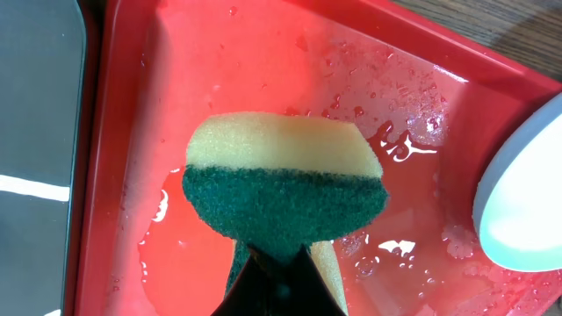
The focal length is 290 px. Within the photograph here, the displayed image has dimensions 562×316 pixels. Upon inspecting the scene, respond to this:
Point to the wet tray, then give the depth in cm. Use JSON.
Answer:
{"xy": [264, 53], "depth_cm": 14.6}

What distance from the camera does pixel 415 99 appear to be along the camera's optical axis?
172 millimetres

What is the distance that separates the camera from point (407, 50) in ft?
0.52

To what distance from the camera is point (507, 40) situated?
0.17 m

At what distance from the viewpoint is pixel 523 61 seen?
178mm

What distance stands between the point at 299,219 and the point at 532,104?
0.20 meters

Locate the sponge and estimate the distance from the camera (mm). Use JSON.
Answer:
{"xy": [285, 188], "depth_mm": 79}

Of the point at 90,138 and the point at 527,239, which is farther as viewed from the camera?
the point at 527,239

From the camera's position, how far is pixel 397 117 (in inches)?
6.87

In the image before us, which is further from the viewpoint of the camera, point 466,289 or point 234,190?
point 466,289

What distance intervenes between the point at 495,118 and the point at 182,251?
8.91 inches

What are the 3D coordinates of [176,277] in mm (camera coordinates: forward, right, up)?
(195, -73, -82)

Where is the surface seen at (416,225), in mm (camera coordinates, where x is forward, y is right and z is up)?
(216, 103, -51)

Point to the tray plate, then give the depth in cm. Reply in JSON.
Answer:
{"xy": [527, 202], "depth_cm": 22.4}

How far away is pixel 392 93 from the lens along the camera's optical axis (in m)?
0.17

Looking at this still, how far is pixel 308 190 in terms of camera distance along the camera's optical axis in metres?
0.08

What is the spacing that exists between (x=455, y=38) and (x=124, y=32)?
16.1cm

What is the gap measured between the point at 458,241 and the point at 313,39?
0.20m

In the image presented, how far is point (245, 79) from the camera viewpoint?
150 millimetres

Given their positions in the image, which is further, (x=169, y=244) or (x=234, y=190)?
(x=169, y=244)
